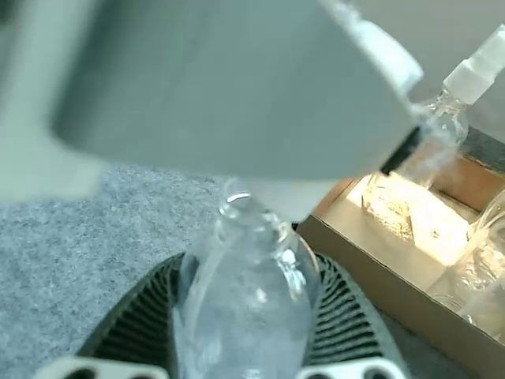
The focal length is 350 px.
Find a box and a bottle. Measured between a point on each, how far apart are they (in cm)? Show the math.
Box: pixel (344, 221), depth ~ 27.7 cm
Bottle: pixel (249, 280), depth ~ 9.7 cm
Difference across the image ~ 6.8 cm
Depth difference = 27.7 - 9.7 = 18.0 cm
Total distance = sqrt(difference across the image**2 + depth difference**2) = sqrt(6.8**2 + 18.0**2) = 19.2 cm
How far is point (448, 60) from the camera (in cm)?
39.3
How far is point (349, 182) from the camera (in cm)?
30.7
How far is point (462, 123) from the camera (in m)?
0.231
